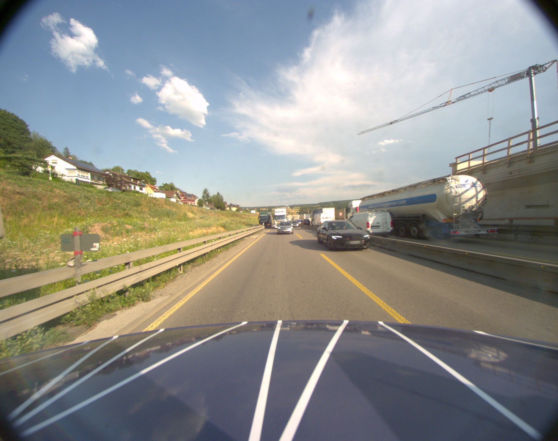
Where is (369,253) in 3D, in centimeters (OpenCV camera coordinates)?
(407, 142, 893)

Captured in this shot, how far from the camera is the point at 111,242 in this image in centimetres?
1298

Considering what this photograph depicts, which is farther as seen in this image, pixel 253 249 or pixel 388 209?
pixel 388 209

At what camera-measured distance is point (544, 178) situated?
1183 centimetres

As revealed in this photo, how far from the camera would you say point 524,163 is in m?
12.4

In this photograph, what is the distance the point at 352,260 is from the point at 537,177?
47.1 feet

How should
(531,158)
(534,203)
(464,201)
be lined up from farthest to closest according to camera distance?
(534,203)
(531,158)
(464,201)

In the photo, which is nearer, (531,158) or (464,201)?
(464,201)

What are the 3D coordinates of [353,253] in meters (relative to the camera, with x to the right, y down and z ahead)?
(3.35, 1.43, 8.99)

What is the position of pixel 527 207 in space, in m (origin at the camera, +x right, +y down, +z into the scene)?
(17.00, -1.02, 13.45)

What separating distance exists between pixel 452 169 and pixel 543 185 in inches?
233

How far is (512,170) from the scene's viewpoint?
1313 centimetres

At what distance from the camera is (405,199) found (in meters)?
14.0

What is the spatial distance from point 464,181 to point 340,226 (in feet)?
21.9

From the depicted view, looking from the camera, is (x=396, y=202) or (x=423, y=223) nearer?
(x=423, y=223)

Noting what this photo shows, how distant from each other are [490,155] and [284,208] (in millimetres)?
31138

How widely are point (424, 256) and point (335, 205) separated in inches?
1359

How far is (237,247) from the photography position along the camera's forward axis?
12.5 meters

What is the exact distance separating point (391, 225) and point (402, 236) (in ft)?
7.77

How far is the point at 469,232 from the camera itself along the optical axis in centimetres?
998

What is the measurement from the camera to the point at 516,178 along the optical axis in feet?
42.4

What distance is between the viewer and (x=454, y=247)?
9854 mm

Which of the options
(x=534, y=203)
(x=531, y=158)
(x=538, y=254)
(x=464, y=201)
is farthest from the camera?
(x=534, y=203)
